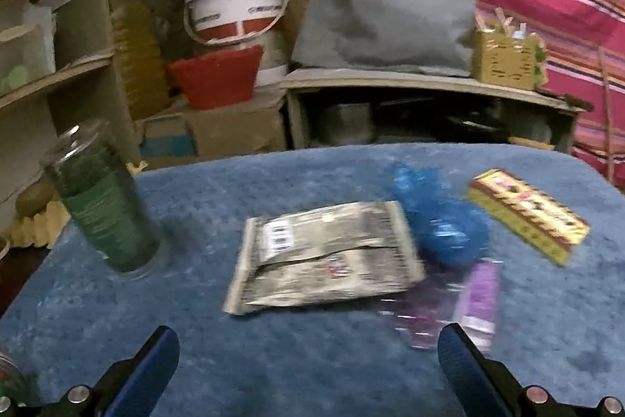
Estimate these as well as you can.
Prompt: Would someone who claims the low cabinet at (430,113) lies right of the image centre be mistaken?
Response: No.

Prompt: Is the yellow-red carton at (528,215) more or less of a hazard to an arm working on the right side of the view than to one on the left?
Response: More.

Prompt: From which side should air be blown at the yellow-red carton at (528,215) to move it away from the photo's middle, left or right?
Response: Left.

